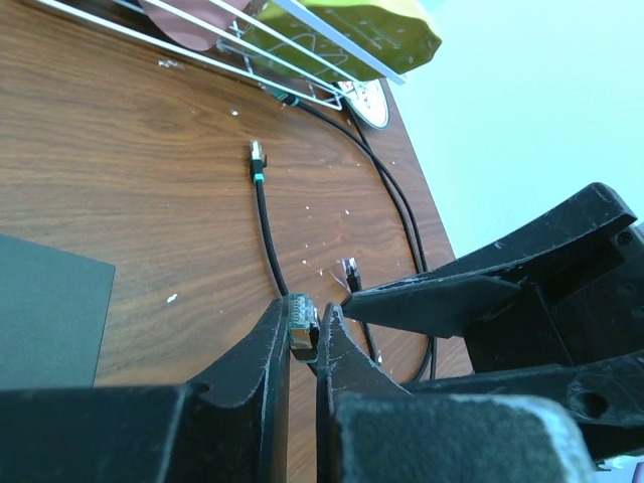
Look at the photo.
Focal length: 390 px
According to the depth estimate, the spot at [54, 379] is 17.1cm from the camera.
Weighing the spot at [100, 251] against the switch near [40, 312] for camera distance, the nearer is the switch near [40, 312].
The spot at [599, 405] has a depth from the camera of 12.4cm.
